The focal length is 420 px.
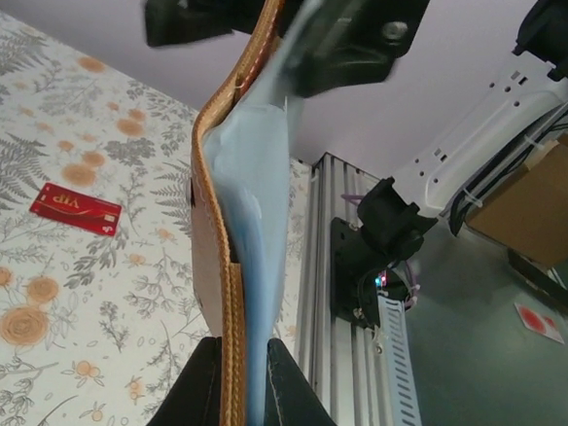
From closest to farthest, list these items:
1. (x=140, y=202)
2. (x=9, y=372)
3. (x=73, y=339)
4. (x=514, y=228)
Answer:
1. (x=9, y=372)
2. (x=73, y=339)
3. (x=140, y=202)
4. (x=514, y=228)

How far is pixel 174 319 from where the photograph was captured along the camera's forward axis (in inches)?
16.90

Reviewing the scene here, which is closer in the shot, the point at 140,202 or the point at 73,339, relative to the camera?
the point at 73,339

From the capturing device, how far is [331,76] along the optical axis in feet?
0.464

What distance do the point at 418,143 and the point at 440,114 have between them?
6.7 cm

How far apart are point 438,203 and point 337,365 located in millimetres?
222

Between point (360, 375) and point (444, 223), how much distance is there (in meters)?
0.508

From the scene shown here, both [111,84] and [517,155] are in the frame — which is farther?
[517,155]

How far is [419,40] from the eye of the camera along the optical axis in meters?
0.741

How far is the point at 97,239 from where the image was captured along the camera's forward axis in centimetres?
44.8

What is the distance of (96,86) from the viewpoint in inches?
25.64

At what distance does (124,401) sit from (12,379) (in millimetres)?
92

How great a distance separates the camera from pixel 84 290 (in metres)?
0.398

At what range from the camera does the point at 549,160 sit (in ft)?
2.752

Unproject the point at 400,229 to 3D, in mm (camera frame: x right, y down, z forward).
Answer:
(139, 19, 532)

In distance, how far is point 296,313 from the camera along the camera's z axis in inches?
20.63

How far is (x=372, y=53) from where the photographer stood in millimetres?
166

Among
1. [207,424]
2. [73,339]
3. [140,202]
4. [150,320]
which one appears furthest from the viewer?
[140,202]

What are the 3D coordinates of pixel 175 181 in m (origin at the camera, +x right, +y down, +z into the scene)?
(-0.155, -0.045, 0.585)

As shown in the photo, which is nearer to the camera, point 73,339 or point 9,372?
point 9,372

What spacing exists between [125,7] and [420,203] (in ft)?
1.993

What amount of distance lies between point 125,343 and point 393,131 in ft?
2.132

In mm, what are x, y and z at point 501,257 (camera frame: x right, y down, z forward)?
(446, 91, 926)
